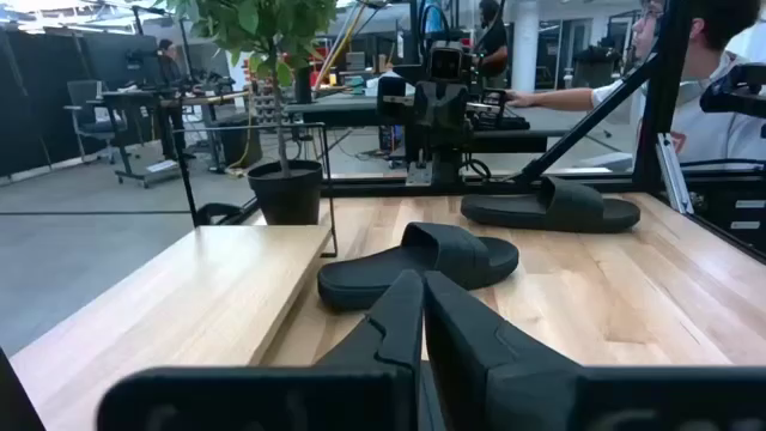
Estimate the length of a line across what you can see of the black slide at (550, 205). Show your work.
Real span ~ 8.0 cm
Edges: (549, 229), (552, 177)
Span in pixels = sqrt((552 - 549)**2 + (229 - 177)**2) = 52 px
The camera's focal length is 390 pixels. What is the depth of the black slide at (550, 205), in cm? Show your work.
Distance from the camera = focal length * real span / span in pixels = 390 * 8.0 / 52 = 60.0 cm
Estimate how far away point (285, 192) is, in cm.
59.6
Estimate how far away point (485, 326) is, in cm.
7.1
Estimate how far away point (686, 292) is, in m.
0.419
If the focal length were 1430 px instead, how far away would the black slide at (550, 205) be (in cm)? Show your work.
Distance from the camera = focal length * real span / span in pixels = 1430 * 8.0 / 52 = 220.0 cm
